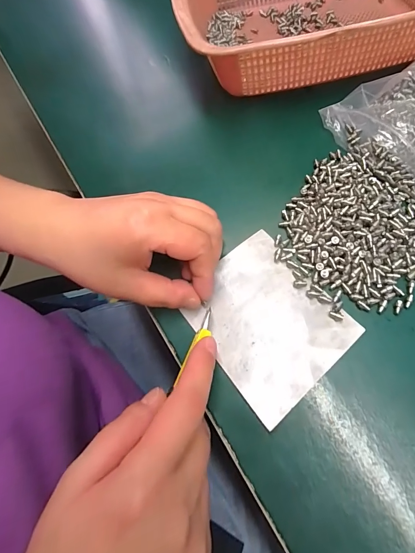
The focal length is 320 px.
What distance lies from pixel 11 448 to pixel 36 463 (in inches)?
0.65

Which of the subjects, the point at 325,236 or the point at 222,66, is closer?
the point at 325,236

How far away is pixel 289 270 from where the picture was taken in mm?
242

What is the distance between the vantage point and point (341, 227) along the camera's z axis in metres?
0.234

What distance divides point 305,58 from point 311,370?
0.904 ft

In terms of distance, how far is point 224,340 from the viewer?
0.769ft

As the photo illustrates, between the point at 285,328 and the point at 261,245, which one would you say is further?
the point at 261,245

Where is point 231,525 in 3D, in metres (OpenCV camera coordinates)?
(0.034, 0.232, 0.362)

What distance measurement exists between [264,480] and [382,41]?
1.208 ft

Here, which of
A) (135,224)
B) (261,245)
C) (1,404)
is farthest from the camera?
(261,245)

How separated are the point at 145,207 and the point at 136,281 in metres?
0.049

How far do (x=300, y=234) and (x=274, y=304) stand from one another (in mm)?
60

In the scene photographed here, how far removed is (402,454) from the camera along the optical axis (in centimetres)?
77.3

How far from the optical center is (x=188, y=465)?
0.180 metres

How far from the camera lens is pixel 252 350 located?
0.745 ft

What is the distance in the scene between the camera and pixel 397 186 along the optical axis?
0.243 meters

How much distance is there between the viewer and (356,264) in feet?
0.740

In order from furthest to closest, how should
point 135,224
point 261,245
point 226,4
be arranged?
point 226,4 → point 261,245 → point 135,224

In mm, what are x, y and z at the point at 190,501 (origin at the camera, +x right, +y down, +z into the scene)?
(-3, 99, 174)

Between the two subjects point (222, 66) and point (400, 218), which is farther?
point (222, 66)

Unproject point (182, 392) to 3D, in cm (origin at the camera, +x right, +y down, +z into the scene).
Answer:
(-0.8, 5.7, 18.8)

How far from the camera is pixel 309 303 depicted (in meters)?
0.230

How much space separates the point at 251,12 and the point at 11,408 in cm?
47.5
